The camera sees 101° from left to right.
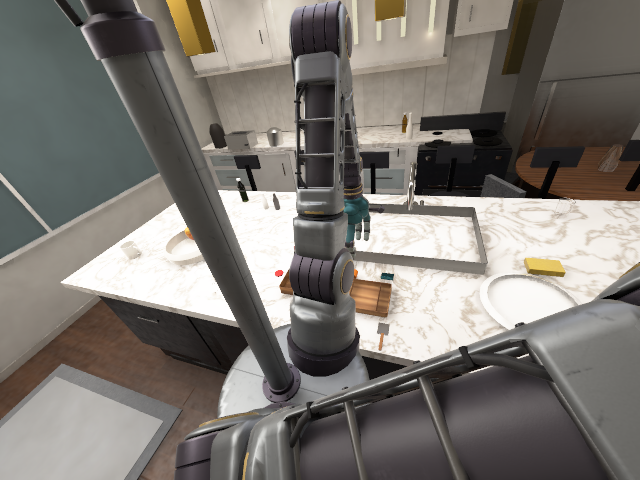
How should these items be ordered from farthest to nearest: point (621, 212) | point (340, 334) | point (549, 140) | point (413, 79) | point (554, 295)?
point (413, 79) → point (549, 140) → point (621, 212) → point (554, 295) → point (340, 334)

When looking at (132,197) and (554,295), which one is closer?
(554,295)

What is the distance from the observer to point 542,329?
0.434ft

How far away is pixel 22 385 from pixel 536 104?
16.940ft

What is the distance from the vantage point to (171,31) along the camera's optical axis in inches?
135.50

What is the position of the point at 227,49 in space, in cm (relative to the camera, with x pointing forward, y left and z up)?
(333.7, 117.0, 240.9)

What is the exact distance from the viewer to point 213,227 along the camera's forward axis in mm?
330

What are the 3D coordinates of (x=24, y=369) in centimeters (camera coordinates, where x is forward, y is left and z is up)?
(230.1, 257.6, -112.9)

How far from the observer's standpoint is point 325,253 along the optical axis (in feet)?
1.818

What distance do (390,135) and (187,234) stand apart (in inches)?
101.09

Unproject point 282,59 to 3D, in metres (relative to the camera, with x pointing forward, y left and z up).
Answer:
(3.210, 0.456, 2.195)

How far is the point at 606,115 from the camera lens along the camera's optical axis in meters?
2.402

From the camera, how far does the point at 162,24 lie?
10.887ft

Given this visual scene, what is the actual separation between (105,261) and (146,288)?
549 mm

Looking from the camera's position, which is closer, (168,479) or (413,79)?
(168,479)

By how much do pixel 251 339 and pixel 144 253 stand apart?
1.677 metres

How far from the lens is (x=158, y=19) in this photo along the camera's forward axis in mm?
3265

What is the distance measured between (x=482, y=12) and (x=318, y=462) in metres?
3.533

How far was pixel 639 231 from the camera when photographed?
51.55 inches

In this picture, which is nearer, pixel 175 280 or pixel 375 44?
pixel 175 280

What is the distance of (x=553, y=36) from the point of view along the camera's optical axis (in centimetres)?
221.1

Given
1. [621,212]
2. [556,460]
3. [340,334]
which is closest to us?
[556,460]

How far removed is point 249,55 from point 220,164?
1.467 m
